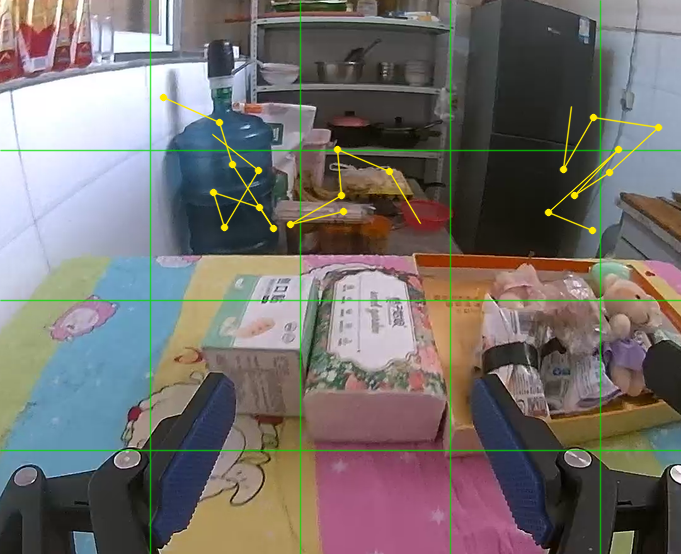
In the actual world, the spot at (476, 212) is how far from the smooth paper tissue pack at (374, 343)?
~190.6cm
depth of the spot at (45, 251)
~44.9cm
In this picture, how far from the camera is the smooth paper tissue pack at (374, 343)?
~24.5cm
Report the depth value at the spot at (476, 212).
~197.4cm
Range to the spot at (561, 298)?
~26.0cm
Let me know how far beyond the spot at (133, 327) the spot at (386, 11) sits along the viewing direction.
~143.2cm
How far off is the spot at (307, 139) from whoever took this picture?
~139.5cm
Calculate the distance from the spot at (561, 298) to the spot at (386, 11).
~212.2cm
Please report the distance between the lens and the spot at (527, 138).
~171.4cm
